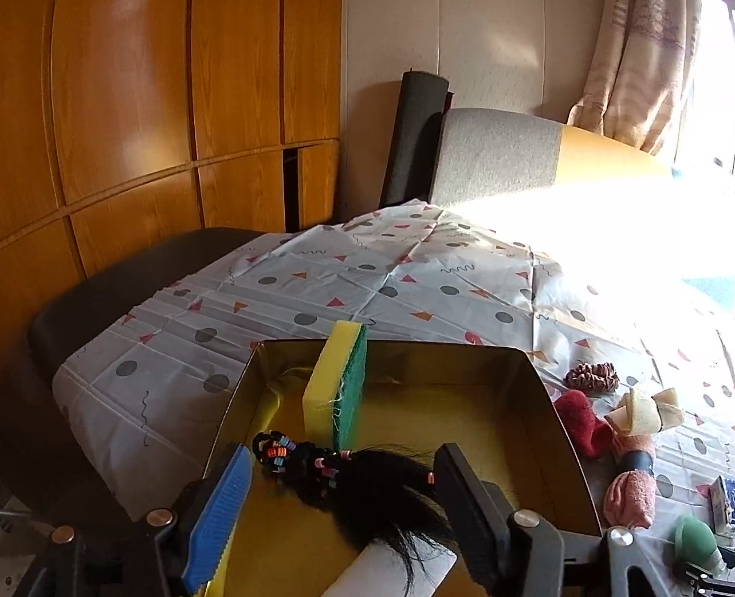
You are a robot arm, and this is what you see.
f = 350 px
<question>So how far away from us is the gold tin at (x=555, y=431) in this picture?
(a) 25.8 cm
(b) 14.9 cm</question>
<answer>a</answer>
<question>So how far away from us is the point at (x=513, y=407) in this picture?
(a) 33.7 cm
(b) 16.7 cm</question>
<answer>a</answer>
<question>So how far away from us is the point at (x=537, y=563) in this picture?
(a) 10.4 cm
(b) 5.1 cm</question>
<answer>b</answer>
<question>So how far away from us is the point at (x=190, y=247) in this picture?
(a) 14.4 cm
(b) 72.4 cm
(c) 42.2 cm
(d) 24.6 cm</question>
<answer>b</answer>
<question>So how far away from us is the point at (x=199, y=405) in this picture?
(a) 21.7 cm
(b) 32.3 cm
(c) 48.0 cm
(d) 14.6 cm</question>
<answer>b</answer>
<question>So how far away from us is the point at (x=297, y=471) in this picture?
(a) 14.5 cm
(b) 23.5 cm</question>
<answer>b</answer>
